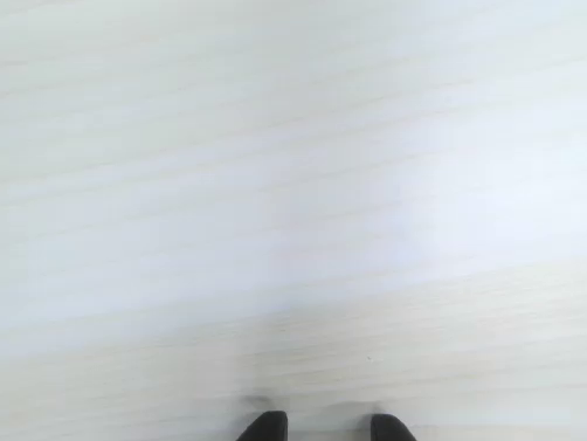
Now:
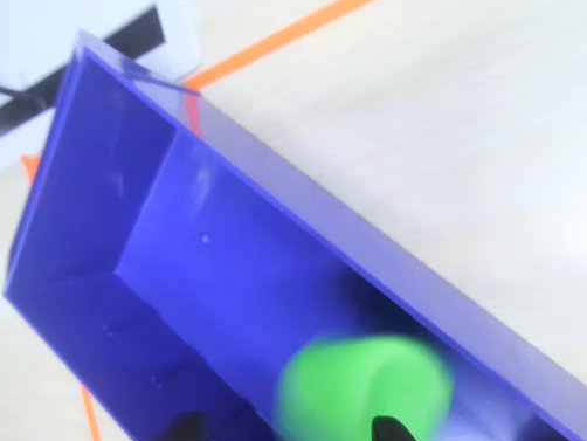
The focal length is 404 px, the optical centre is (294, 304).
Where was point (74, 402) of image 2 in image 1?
out of view
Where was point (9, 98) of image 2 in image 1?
out of view
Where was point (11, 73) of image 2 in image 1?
out of view
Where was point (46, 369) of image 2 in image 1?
out of view
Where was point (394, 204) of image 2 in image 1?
out of view
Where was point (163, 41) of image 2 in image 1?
out of view
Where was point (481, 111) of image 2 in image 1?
out of view
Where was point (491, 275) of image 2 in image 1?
out of view
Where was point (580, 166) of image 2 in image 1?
out of view
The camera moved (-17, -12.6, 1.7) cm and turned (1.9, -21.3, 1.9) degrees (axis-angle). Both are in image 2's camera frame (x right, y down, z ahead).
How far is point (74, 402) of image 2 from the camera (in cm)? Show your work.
In image 1: out of view, so can't triangulate
Depth by eye ≈ 26.6 cm
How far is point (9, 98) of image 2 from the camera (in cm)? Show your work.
In image 1: out of view, so can't triangulate
Depth by eye ≈ 23.5 cm
